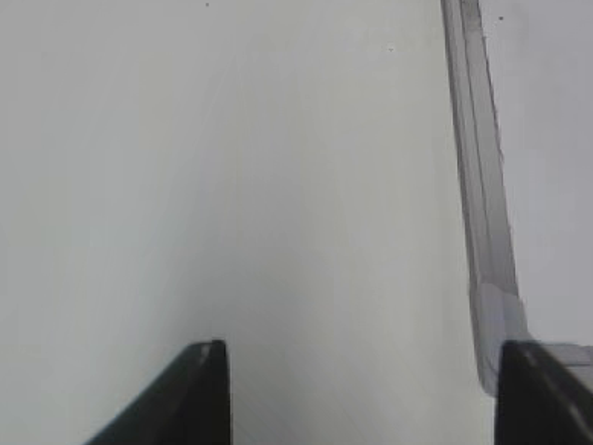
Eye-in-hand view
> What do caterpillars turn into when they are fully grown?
Caterpillars turn into butterflies or moths.
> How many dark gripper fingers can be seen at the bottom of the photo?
Two fingers
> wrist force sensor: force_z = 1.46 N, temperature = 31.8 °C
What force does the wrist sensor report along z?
The wrist sensor reports a force of 1.46 N along z.
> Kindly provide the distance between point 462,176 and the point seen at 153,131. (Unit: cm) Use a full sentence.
The direct distance between point 462,176 and the point seen at 153,131 works out to 16.9 cm.
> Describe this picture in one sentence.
A plain, pale surface with a grey strip that turns a corner on the right side, and dark gripper fingers reaching in at the bottom edge.
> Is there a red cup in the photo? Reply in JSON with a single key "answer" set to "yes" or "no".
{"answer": "no"}
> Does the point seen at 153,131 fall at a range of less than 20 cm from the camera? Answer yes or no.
No
